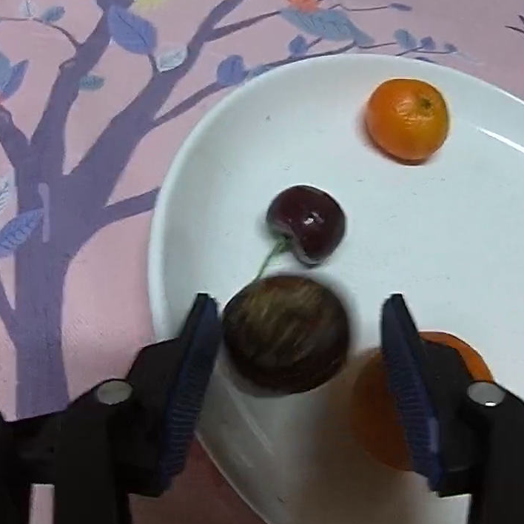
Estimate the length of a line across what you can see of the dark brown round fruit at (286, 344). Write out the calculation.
Real size: about 3.7 cm
Opposite edges: (286, 274), (286, 392)
Apparent size = 392 - 274 = 118 px
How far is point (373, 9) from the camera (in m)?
0.332
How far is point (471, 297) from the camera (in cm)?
18.1
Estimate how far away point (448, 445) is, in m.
0.067
